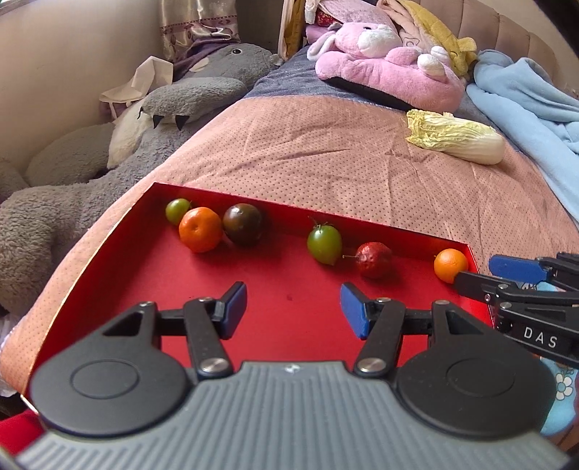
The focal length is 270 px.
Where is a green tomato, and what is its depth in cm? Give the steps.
Pixel: (324, 240)
Endpoints: (324, 225), (324, 263)
Span in pixels = 263 − 225 = 38 px
Actual span ≈ 3.4 cm
Distance from the camera = focal length × actual span ÷ span in pixels = 270 × 3.4 ÷ 38 = 24.2 cm
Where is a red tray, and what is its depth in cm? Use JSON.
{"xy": [294, 319], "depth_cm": 20.1}
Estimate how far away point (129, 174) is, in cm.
62.0
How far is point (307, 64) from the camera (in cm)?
74.3
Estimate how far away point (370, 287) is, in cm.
22.8
